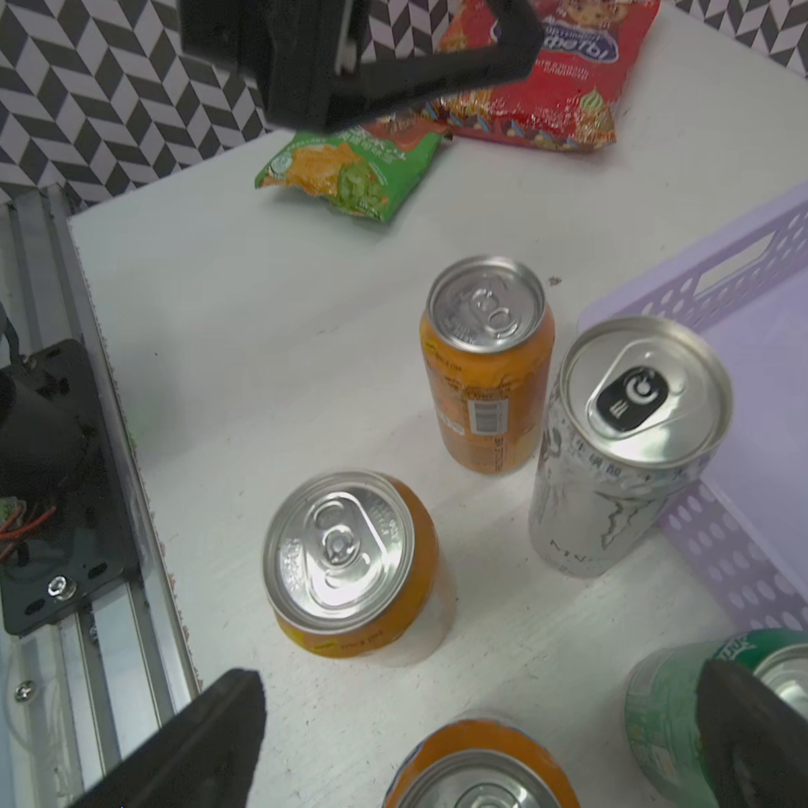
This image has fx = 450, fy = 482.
**Question:** is the gripper right of the green snack bag at (353, 169)?
**Answer:** Yep.

**Question:** Would the fingertips go beyond being level with the tall silver can at (611, 446) if the gripper moved 0.026 m the way it points?
**Answer:** Nope.

**Question:** Looking at the picture, are the fingertips to the right or to the left of the tall silver can at (611, 446)?
**Answer:** Left.

**Question:** To be at the tall silver can at (611, 446), must the green snack bag at (353, 169) go farther from the camera or closer to it?
**Answer:** Closer.

**Question:** Is the green snack bag at (353, 169) down or up from the tall silver can at (611, 446) as it appears in the image?
**Answer:** Up.

